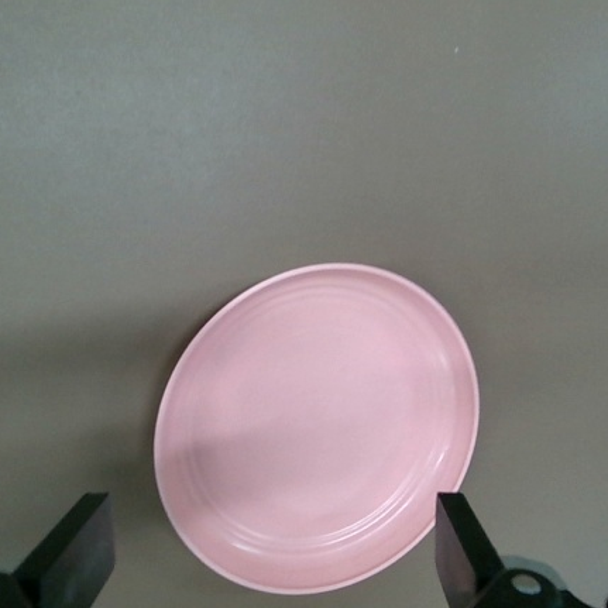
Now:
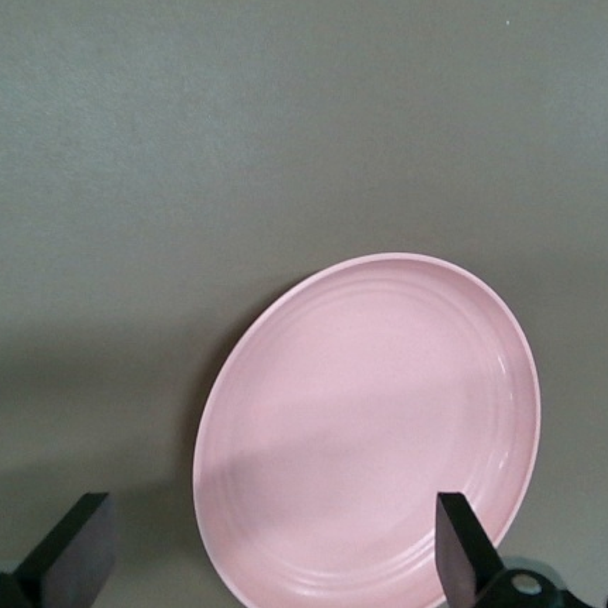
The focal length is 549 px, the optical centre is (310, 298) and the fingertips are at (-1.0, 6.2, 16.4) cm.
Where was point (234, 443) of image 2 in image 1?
[195, 426]
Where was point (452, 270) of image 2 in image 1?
[391, 279]
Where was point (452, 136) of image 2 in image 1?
[401, 154]
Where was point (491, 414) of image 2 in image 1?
[435, 406]
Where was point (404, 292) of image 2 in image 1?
[352, 297]
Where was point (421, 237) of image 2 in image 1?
[370, 247]
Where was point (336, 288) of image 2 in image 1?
[287, 293]
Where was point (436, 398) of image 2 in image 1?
[384, 391]
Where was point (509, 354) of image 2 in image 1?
[451, 353]
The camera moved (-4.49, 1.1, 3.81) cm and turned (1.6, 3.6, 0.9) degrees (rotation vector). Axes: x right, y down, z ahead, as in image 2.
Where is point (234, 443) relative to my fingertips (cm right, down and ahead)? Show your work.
Same point in image 1: (195, 426)
Lens distortion: small
Without the rotation = (195, 426) rotated by (-1.6, -3.6, -0.9) degrees = (160, 446)
Disparity in x = 160 - 234 = -74 px
Pixels from centre = 160 - 310 = -150 px
Depth = (focal length * move right - pixels from centre * move ahead) / disparity = (549 * (-4.49) - (-150) * 3.81) / (-74) = (-2465.01 - (-571.5)) / (-74) = -1893.51 / (-74) = 25.6 cm
Right of the camera = (x - centre x) * depth / focal length = (234 - 310) * 25.6 / 549 = -3.5 cm
Down from the camera = (y - centre y) * depth / focal length = (443 - 298) * 25.6 / 549 = 6.8 cm
From the fingertips = (right, down, depth) - fingertips = (-3.5, 6.8, 25.6) - (-1.0, 6.2, 16.4) = (-2.5, 0.6, 9.2) cm
Between the fingers? no
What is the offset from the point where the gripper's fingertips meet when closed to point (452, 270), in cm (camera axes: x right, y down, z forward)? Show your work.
Same point in image 1: (391, 279)
Lens distortion: small
Without the rotation = (391, 279) rotated by (-1.6, -3.6, -0.9) degrees = (356, 293)
Disparity in x = 356 - 452 = -96 px
Pixels from centre = 356 - 310 = 46 px
Depth = (focal length * move right - pixels from centre * move ahead) / disparity = (549 * (-4.49) - 46 * 3.81) / (-96) = (-2465.01 - 175.26) / (-96) = -2640.27 / (-96) = 27.5 cm
Right of the camera = (x - centre x) * depth / focal length = (452 - 310) * 27.5 / 549 = 7.1 cm
Down from the camera = (y - centre y) * depth / focal length = (270 - 298) * 27.5 / 549 = -1.4 cm
From the fingertips = (right, down, depth) - fingertips = (7.1, -1.4, 27.5) - (-1.0, 6.2, 16.4) = (8.1, -7.6, 11.1) cm
Between the fingers? no
